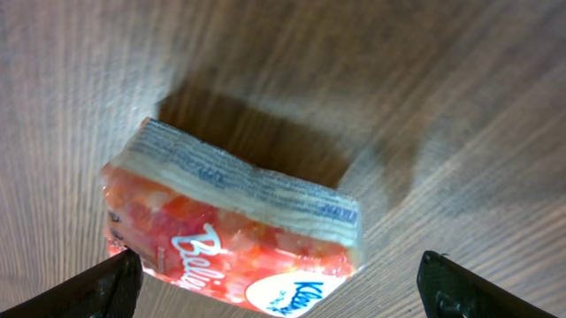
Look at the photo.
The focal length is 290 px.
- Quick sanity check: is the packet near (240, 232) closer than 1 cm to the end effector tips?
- no
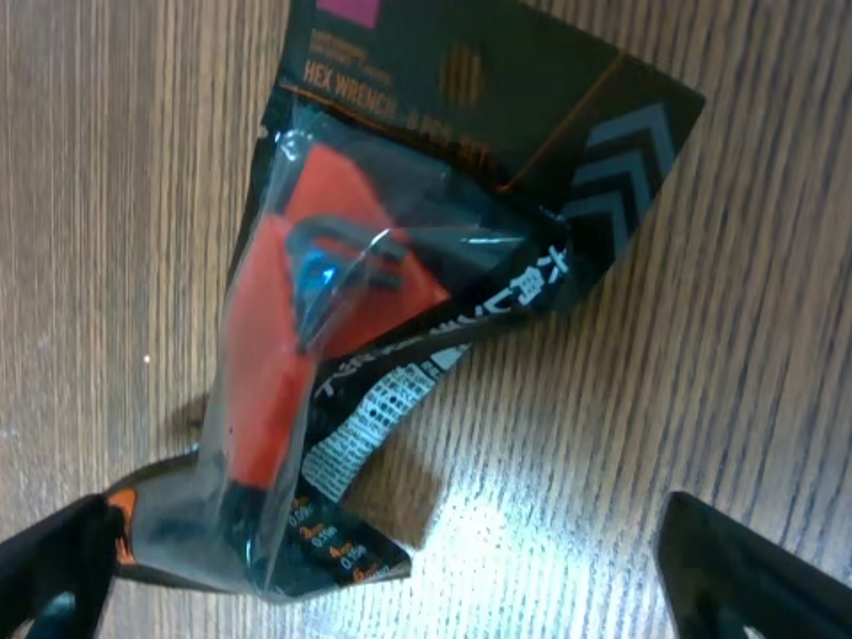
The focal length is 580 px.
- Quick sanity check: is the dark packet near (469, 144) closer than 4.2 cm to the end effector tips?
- no
